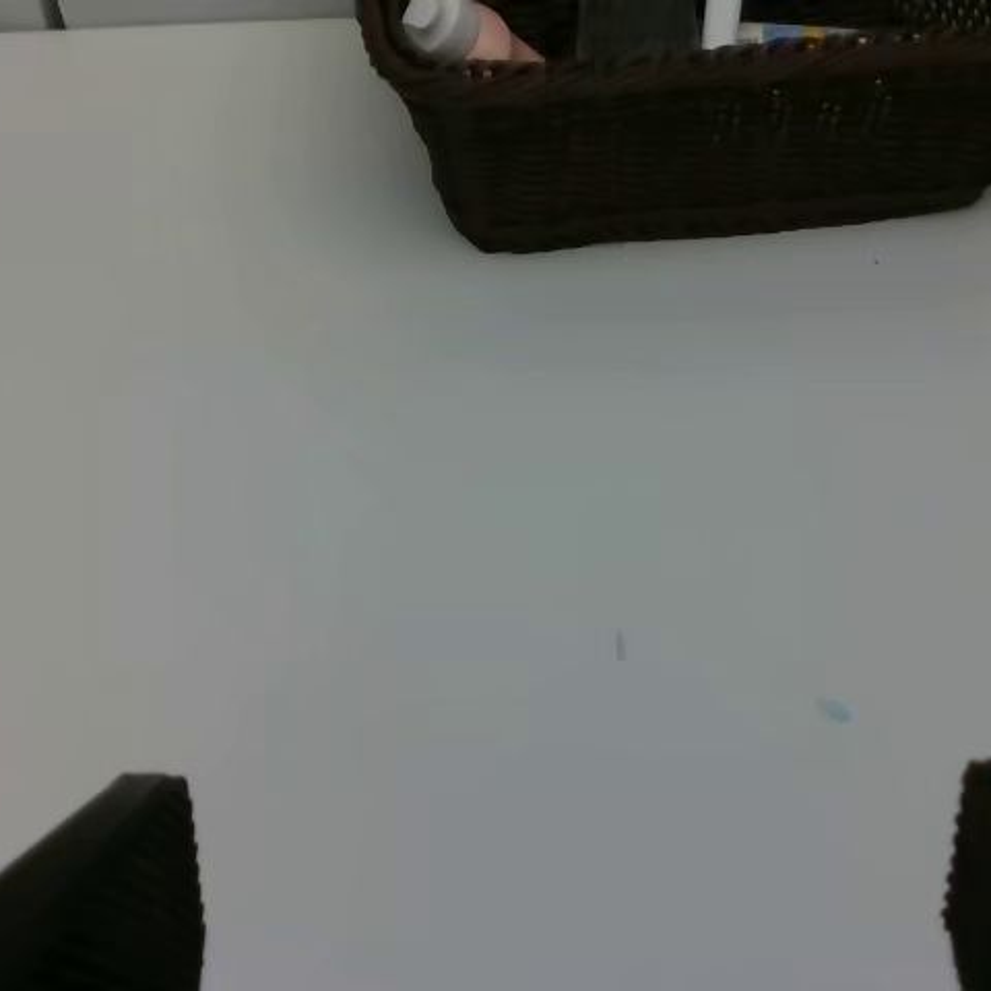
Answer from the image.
- How far is it, along the gripper's heading, from the fingertips to the dark basket seen at x=897, y=118 (cm)?
- Something like 37.4 cm.
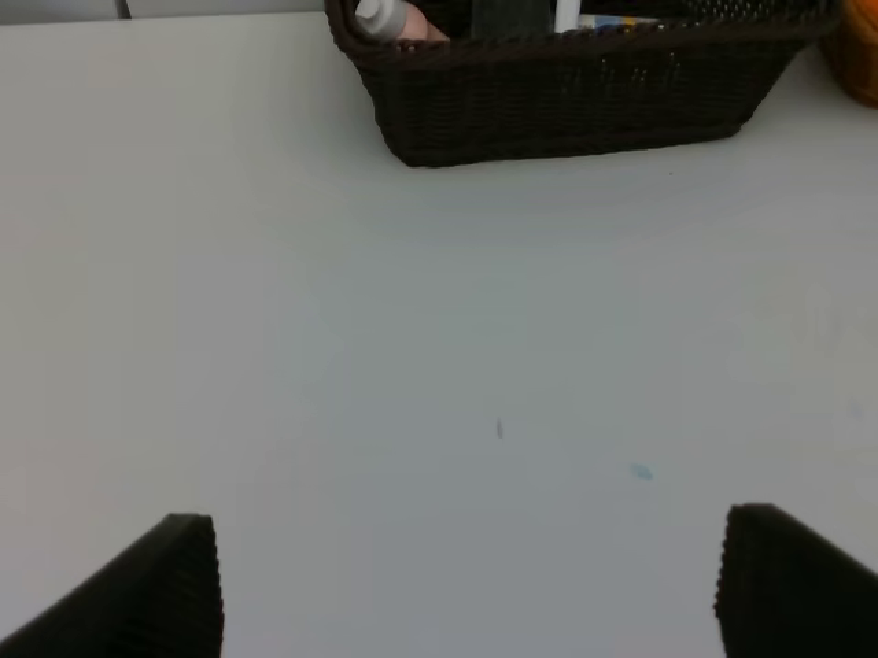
- How far is it, along the gripper's heading, from the fingertips to the bottle seen at x=398, y=21 (cm)?
- Something like 34.9 cm.
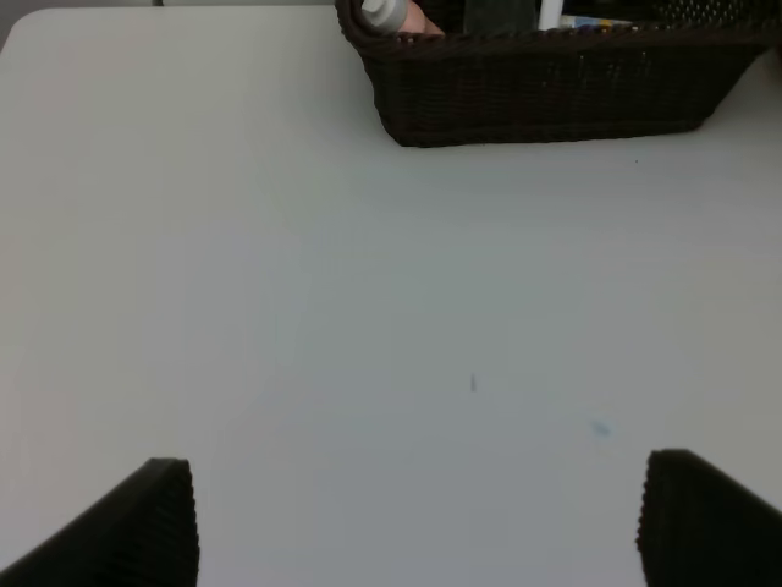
- How far is it, along the gripper's heading, from the fingertips to the bottle seen at x=381, y=21 (cm)?
- Something like 34.5 cm.
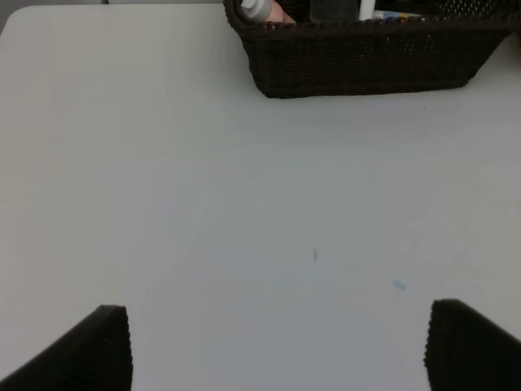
- How far is it, along the gripper's heading, from the fingertips to the dark basket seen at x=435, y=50 (cm)?
- Something like 36.8 cm.
